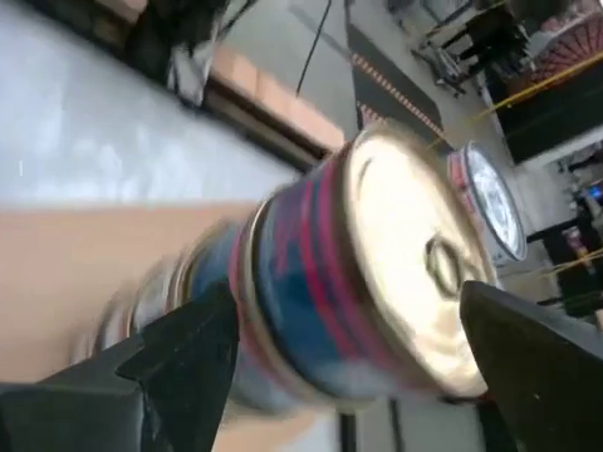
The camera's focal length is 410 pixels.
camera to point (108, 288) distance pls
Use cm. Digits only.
26.6

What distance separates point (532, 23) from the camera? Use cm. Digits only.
383.0

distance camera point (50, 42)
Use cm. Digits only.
48.3

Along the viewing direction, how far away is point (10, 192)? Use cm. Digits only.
38.9

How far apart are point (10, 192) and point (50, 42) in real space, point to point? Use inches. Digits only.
8.1

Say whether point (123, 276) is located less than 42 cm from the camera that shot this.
yes

